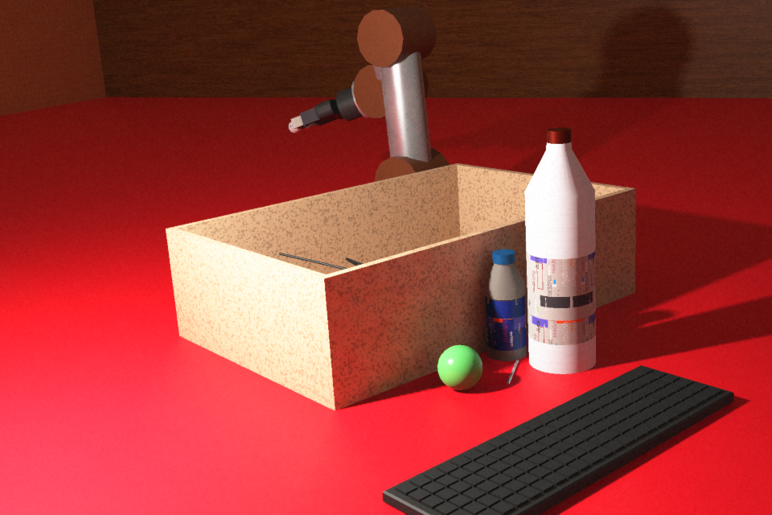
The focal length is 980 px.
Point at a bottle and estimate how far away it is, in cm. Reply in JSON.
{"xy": [560, 261], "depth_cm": 122.4}
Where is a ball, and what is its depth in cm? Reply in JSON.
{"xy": [460, 367], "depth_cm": 120.6}
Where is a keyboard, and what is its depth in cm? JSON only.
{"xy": [561, 448], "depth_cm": 103.2}
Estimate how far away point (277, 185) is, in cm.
260.2
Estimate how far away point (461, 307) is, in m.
1.31
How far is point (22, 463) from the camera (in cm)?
111.5
